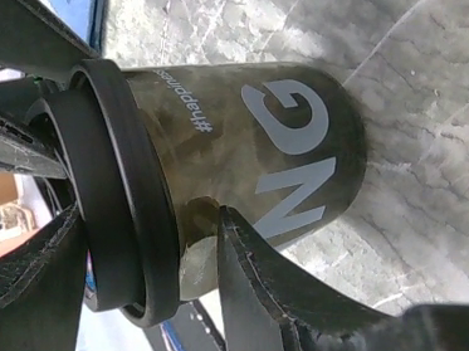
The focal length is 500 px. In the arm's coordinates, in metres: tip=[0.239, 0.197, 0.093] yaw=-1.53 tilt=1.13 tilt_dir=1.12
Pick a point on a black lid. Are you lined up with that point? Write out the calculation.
Black lid: pixel (123, 196)
Spot straight below the gripper: (356, 160)
Offset right in the picture ≈ 0.012 m (measured parallel to the ground, though from here the point appears left of the landing spot)
Offset up in the picture ≈ 0.017 m (measured parallel to the ground, though from here the point appears below the landing spot)
Picture right, in the arm's axes = (cos(yaw), sin(yaw)) = (cos(-1.53), sin(-1.53)) = (0.041, -0.999)
Picture up, in the arm's axes = (-sin(yaw), cos(yaw)) = (0.999, 0.041)
Move = offset right · picture right + offset up · picture up = 0.012 · (0.041, -0.999) + 0.017 · (0.999, 0.041) = (0.017, -0.011) m
Goal = tip + move = (0.239, 0.197) + (0.017, -0.011) = (0.256, 0.186) m
Length of the move = √(0.017² + (-0.011)²) = 0.02025 m
Lined up (within 0.02 m)? 0.02025 ≥ 0.02, so no
